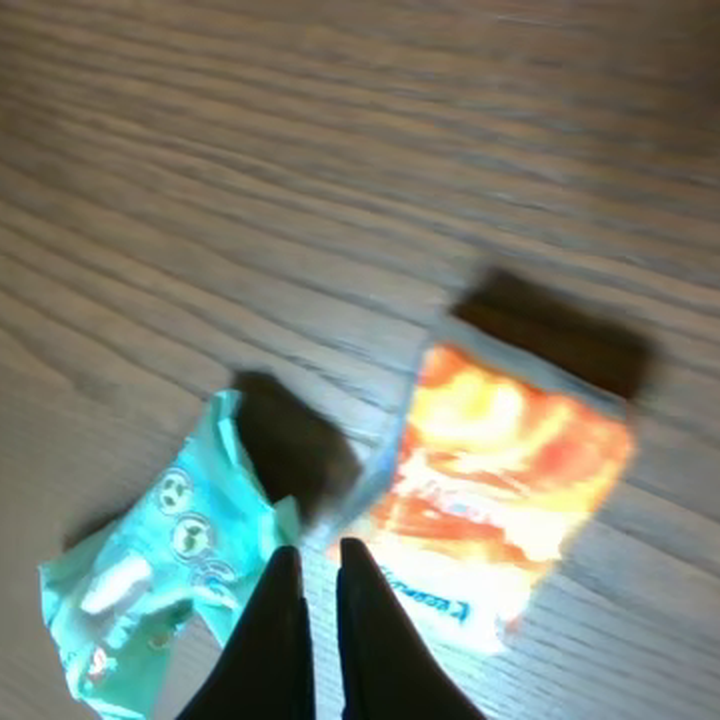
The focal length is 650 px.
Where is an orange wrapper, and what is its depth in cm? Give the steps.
Pixel: (509, 459)
Opposite edges: (391, 447), (568, 535)
Apparent size = sqrt((568 - 391)**2 + (535 - 447)**2) = 198 px
Actual size ~ 4.6 cm
Distance = focal length * actual size / apparent size = 650 * 4.6 / 198 = 15.1 cm
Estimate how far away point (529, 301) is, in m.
0.17
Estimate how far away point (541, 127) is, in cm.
15.6
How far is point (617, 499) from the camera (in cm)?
17.0
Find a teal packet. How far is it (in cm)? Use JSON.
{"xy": [171, 567], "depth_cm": 18.5}
